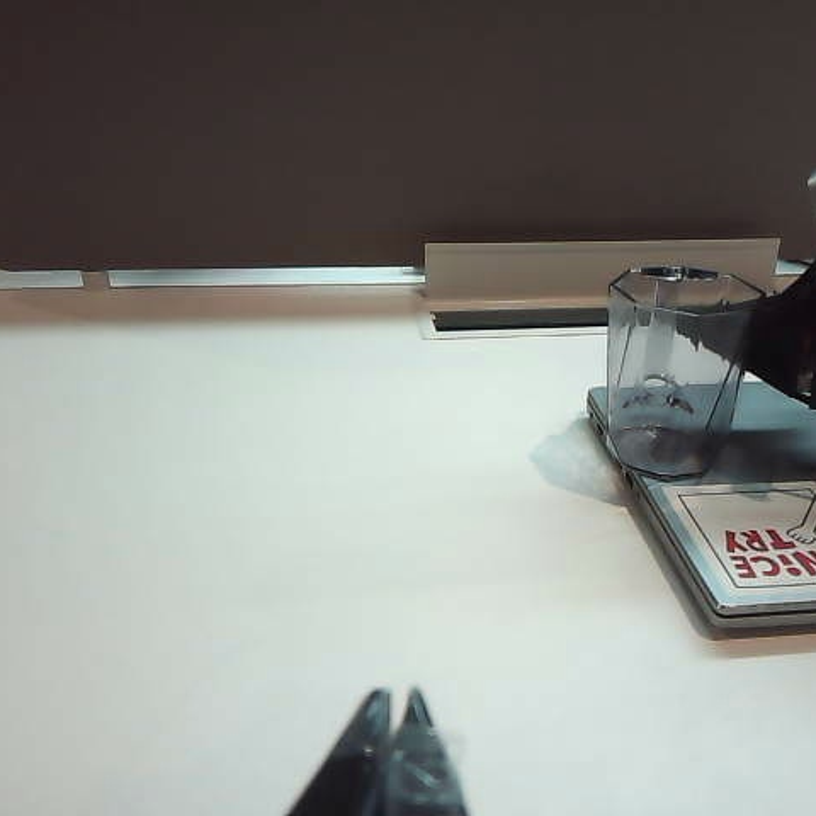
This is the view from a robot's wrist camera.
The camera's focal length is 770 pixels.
Operator: What's the depth to the white sticker located at (772, 536) in cm? Format: JSON
Robot: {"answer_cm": 39.5}
Operator: What's the depth to the cup located at (679, 318) in cm? Format: JSON
Robot: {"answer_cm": 41.0}
Operator: For the next grasp on the white sticker located at (772, 536), shift left or shift right? Format: JSON
Robot: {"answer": "right"}
Operator: lateral offset of the cup located at (679, 318) from the gripper fingers in cm? Format: JSON Count right as positive.
Robot: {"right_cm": 11.6}
